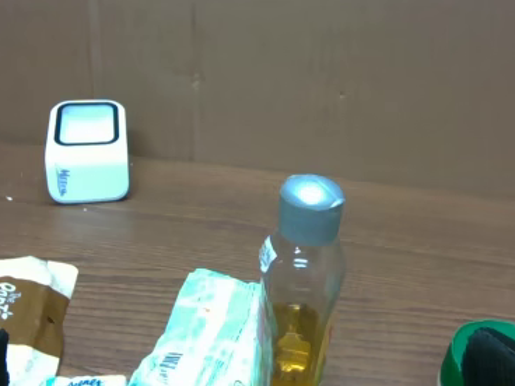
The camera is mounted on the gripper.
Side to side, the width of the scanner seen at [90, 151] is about 0.09 m.
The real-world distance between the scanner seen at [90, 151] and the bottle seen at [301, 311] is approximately 0.36 m.
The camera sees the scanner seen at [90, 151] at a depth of 0.51 m.
